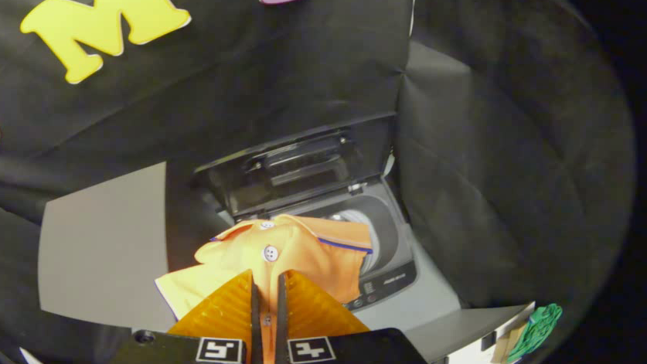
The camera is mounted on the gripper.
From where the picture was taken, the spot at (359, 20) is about 18.2 inches away.
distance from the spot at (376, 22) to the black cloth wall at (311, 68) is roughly 8.8 inches
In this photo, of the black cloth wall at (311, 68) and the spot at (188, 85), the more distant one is the black cloth wall at (311, 68).
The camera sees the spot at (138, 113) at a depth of 17.5 inches.
